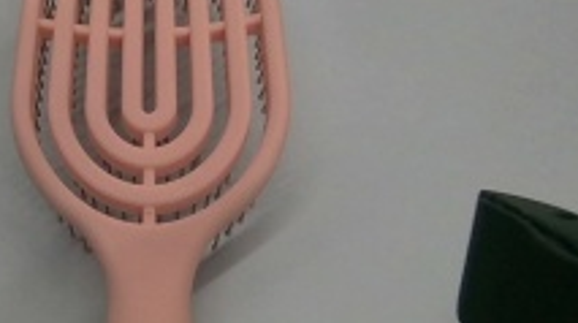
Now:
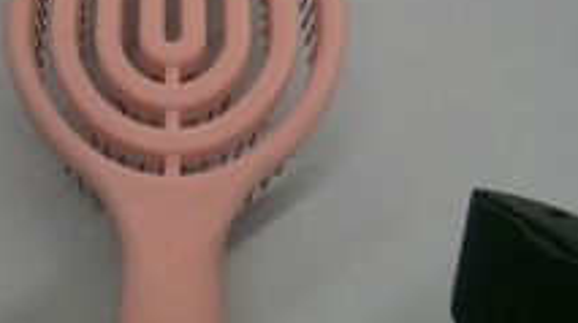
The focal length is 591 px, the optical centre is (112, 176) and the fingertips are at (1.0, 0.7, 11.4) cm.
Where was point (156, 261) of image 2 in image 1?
[135, 295]
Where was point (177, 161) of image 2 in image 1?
[153, 211]
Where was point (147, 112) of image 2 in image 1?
[128, 171]
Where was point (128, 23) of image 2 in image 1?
[112, 95]
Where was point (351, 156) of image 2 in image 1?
[305, 207]
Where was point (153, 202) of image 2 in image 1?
[133, 246]
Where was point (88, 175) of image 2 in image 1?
[78, 223]
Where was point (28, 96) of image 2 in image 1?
[28, 157]
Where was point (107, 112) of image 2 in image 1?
[94, 170]
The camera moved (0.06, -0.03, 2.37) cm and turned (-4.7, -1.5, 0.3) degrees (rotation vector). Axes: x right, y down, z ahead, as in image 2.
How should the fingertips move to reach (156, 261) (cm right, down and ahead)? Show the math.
Match in image 1: (135, 295)
Lens distortion: small
Corrected for the turn = (135, 295) rotated by (4.7, 1.5, -0.3) degrees = (151, 245)
Disparity in y = 245 − 261 = -16 px
Pixels from centre = 245 − 176 = 69 px
Depth = (focal length × move down − pixels from centre × move ahead) ÷ disparity = (591 × (-0.03) − 69 × 2.37) ÷ (-16) = (-17.73 − 163.53) ÷ (-16) = -181.26 ÷ (-16) = 11.3 cm
Right of the camera = (x − centre x) × depth ÷ focal length = (156 − 112) × 11.3 ÷ 591 = 0.8 cm
Down from the camera = (y − centre y) × depth ÷ focal length = (261 − 176) × 11.3 ÷ 591 = 1.6 cm
Offset = (right, down, depth) − fingertips = (0.8, 1.6, 11.3) − (1.0, 0.7, 11.4) = (-0.2, 0.9, -0.1) cm
If I closed now, would that point be between the fingertips? yes
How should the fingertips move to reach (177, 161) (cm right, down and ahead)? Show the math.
Match in image 1: (153, 211)
Lens distortion: small
Corrected for the turn = (153, 211) rotated by (4.7, 1.5, -0.3) degrees = (169, 162)
Disparity in x = 169 − 177 = -8 px, too small to triangulate
Depth by eye ≈ 12.3 cm
Right of the camera = (x − centre x) × depth ÷ focal length = (177 − 112) × 12.3 ÷ 591 = 1.4 cm
Down from the camera = (y − centre y) × depth ÷ focal length = (161 − 176) × 12.3 ÷ 591 = -0.3 cm
Offset = (right, down, depth) − fingertips = (1.4, -0.3, 12.3) − (1.0, 0.7, 11.4) = (0.4, -1.0, 0.9) cm
If I closed now, would that point be between the fingertips? maybe
